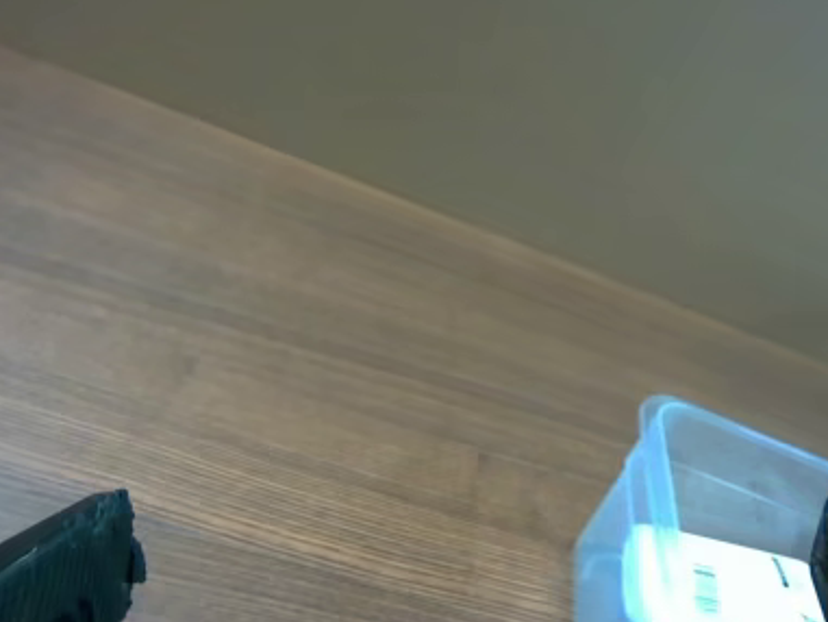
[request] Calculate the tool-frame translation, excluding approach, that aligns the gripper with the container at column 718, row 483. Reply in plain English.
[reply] The alignment correction needed for the container at column 718, row 483 in the gripper's own frame is 11 cm right and 16 cm down.
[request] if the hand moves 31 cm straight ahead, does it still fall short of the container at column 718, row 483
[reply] no
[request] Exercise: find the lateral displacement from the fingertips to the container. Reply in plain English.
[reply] Measured sideways from the fingers, the position of the container is 11 cm right.
